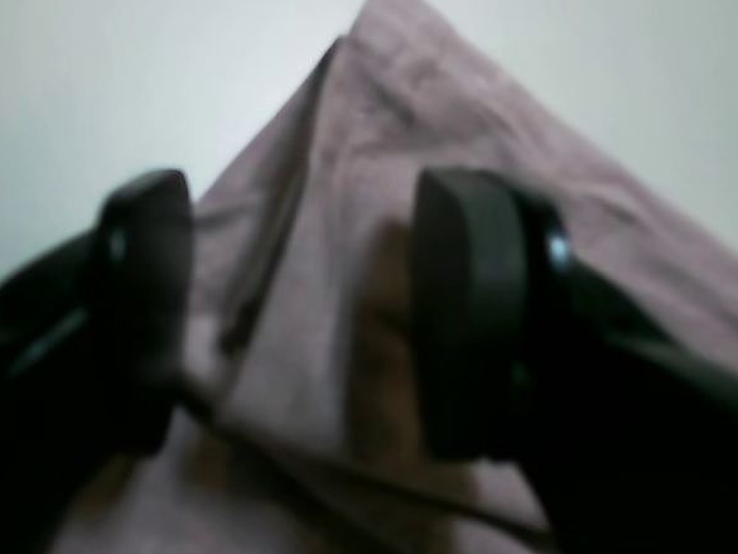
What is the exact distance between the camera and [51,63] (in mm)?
148

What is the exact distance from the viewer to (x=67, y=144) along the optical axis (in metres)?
0.144

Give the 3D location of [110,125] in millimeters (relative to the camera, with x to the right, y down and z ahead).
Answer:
(-58, -34, 148)

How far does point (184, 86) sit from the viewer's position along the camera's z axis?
0.509ft

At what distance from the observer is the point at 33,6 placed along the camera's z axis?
0.492 ft

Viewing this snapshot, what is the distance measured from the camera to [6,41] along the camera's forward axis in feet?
0.480

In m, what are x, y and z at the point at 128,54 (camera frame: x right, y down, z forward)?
(-0.056, -0.052, 0.153)

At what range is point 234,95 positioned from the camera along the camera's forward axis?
158mm

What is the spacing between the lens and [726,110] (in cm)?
20.6

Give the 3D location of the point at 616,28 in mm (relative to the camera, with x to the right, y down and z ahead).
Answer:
(70, -71, 201)

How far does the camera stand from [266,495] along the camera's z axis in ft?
0.444

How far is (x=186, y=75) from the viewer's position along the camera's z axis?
0.511ft
